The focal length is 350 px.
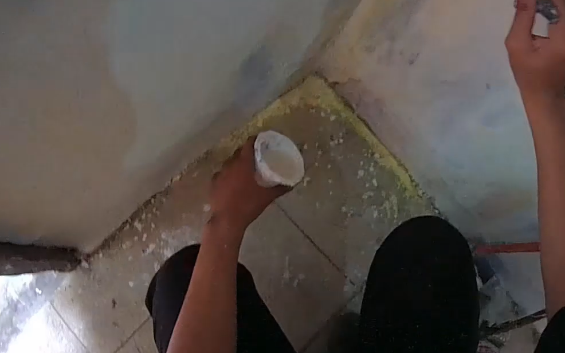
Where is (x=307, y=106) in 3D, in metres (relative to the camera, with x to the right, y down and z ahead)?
(0.063, -0.185, 0.931)

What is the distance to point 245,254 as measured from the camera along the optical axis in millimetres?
812

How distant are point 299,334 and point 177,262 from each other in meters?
0.402

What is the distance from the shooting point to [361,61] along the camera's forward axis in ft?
2.528

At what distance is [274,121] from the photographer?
906 millimetres

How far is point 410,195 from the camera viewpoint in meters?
0.912

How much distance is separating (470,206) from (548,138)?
0.522 meters

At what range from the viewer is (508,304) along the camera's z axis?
0.785m

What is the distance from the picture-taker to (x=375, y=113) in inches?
34.38

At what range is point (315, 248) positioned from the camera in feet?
2.766

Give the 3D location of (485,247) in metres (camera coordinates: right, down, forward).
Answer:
(0.514, 0.188, 0.784)

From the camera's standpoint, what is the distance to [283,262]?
0.822m

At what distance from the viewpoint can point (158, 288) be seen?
20.08 inches

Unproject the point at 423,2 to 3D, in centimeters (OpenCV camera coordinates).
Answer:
(22.7, -30.3, 51.8)

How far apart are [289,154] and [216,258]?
0.216m
